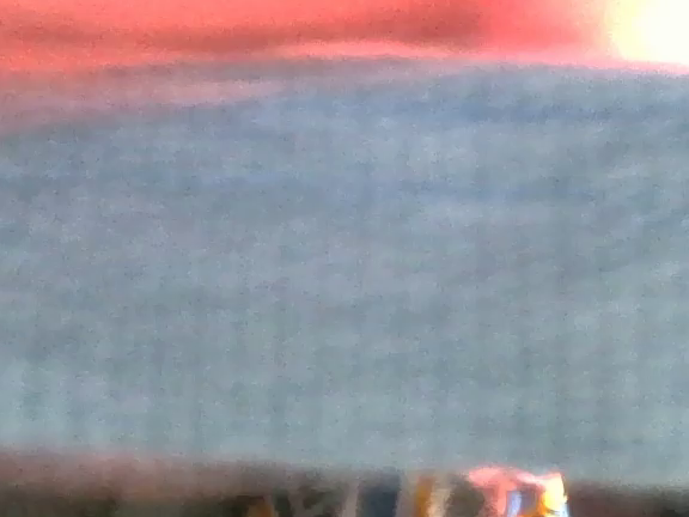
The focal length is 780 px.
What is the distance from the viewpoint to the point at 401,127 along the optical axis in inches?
2.48

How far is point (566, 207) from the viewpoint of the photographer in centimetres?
6.0

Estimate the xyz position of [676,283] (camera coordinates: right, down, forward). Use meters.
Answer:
(0.026, 0.002, 0.058)

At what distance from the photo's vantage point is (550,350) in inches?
2.32

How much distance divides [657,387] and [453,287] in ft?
0.06

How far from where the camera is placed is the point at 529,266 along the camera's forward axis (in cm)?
6.0

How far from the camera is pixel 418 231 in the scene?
0.06 metres

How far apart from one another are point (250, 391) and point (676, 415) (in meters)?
0.03

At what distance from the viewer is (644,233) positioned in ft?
0.19

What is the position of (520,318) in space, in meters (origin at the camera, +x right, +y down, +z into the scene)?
(0.014, 0.005, 0.060)

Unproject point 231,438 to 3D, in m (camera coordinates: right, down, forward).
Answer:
(-0.008, 0.013, 0.059)

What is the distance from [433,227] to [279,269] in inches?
0.49

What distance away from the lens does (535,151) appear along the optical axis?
0.201ft

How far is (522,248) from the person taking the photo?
2.37 inches

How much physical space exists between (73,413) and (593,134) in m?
0.04

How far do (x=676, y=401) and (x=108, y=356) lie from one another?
0.04 m

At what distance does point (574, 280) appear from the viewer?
59 millimetres

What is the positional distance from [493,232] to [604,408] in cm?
1.6
